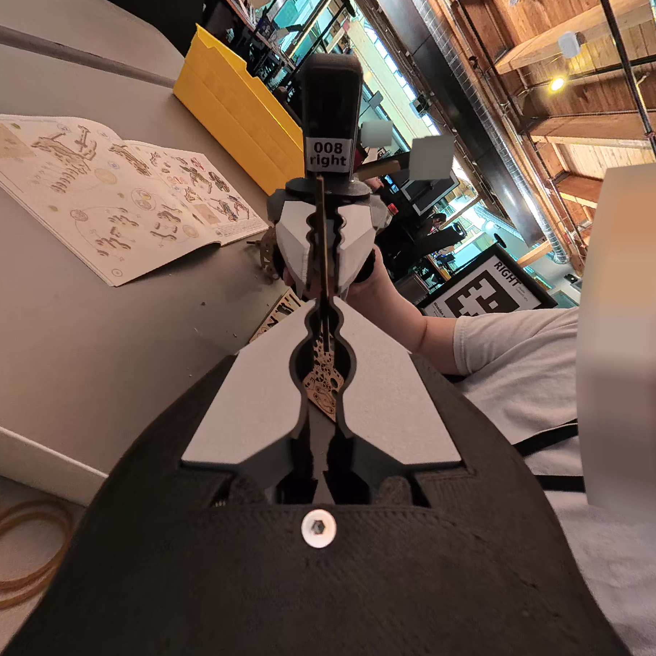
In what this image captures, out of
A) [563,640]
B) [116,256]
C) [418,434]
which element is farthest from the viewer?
[116,256]

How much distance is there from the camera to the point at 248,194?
0.482 metres

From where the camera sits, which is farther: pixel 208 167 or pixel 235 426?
pixel 208 167

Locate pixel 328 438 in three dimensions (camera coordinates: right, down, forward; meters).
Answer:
(0.000, 0.107, 0.282)

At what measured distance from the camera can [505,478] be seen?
6.1 cm

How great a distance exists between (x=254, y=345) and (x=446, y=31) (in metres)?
6.466

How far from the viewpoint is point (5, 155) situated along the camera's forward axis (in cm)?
19.2

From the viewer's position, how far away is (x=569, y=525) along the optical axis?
28.2cm

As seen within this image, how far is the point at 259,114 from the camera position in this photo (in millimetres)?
477

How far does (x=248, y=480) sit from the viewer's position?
0.199 feet

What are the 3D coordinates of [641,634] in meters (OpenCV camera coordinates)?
(0.238, 0.233, 0.223)

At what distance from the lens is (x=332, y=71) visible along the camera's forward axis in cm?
20.2

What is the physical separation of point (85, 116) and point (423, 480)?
41.4 centimetres

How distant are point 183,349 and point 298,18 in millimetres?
6667

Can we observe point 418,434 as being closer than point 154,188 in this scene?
Yes

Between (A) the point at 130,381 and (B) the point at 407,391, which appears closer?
(B) the point at 407,391

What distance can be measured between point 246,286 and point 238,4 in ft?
15.266

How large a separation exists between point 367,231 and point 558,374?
33.8cm

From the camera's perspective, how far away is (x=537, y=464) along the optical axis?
327 millimetres

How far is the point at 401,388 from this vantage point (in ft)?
0.272

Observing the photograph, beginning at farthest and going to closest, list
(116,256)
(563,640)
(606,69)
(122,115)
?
(606,69) → (122,115) → (116,256) → (563,640)

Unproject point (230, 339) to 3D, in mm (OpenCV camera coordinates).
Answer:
(-86, 11, 258)

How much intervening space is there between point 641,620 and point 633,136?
492.3cm
